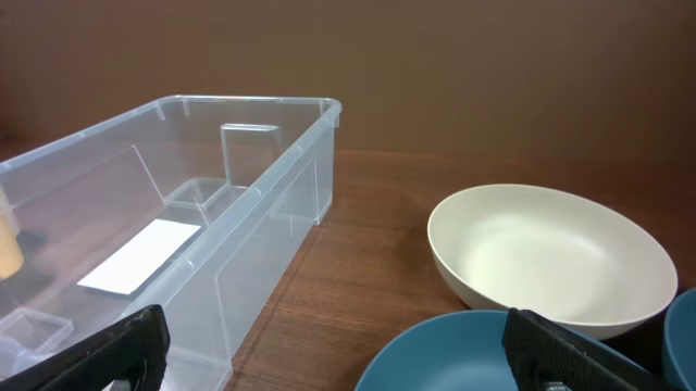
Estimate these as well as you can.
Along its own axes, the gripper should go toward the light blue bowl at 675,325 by 9.2 inches to the right and 4.6 inches down.
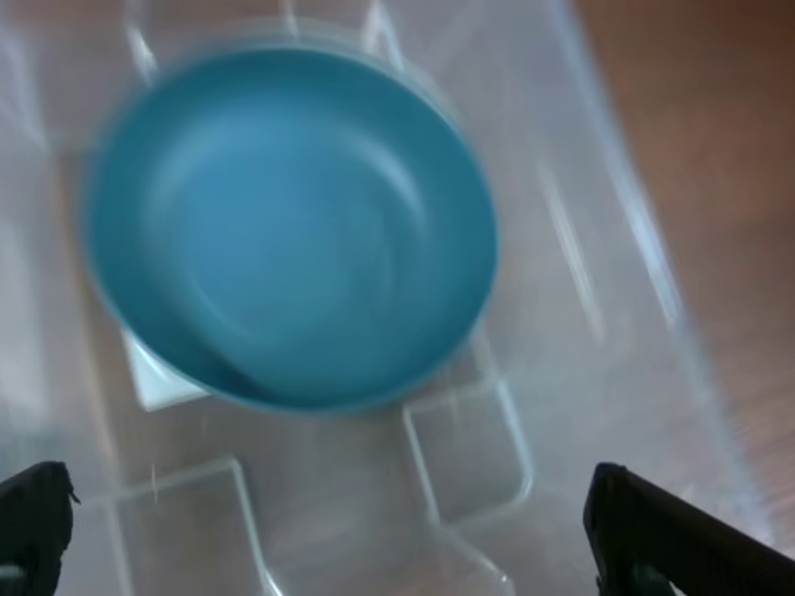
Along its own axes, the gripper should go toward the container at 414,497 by 1.9 inches to the right and 6.6 inches down.
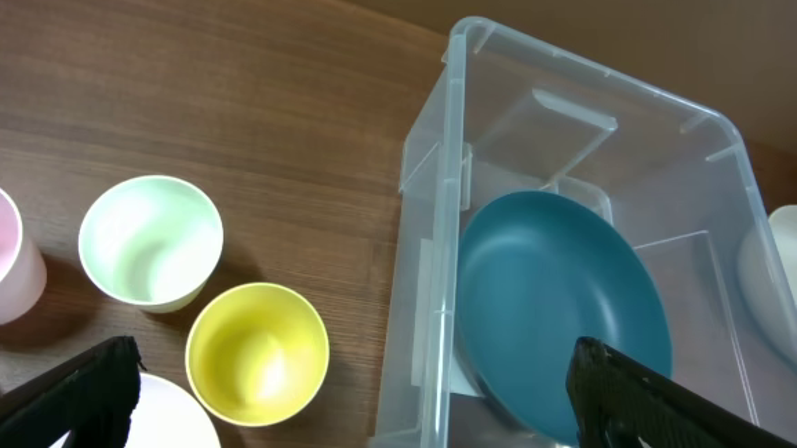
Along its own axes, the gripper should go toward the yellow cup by 2.8 inches to the left and 6.5 inches down.
